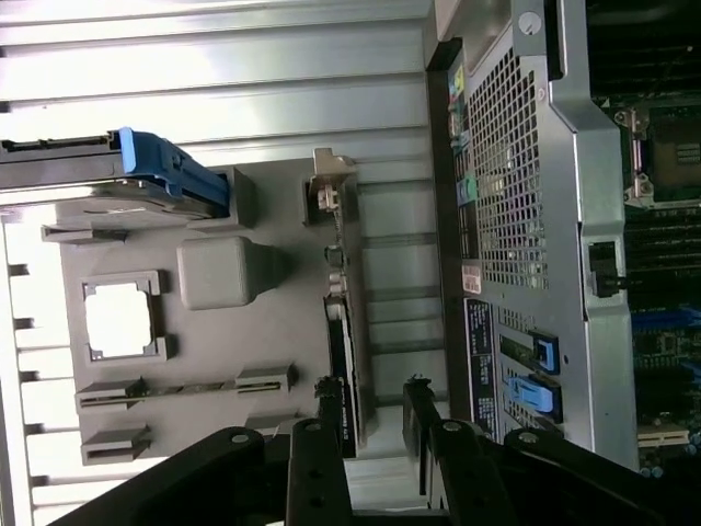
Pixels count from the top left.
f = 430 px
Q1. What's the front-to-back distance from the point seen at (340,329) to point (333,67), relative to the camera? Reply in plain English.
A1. My estimate is 0.073 m.

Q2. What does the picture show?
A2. A black gripper reaches over a grey fixture holding computer parts, beside an open metal computer chassis on a ridged metallic surface.

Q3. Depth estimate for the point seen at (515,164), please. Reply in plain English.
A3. About 0.203 m from the camera.

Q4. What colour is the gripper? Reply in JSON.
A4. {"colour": "black"}

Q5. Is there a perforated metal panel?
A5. Yes, on the right

